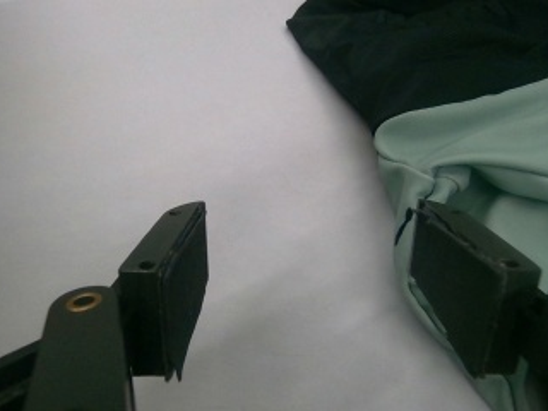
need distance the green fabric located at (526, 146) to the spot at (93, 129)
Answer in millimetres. It comes to 180 mm.
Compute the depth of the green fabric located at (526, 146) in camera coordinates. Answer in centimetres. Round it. The camera is 12 cm from the green fabric located at (526, 146).
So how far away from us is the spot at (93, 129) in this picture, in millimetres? Estimated at 180 mm.
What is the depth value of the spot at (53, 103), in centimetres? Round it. Close to 19 cm.
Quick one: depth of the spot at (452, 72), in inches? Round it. Estimated at 6 in.
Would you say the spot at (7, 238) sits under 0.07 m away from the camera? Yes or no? no
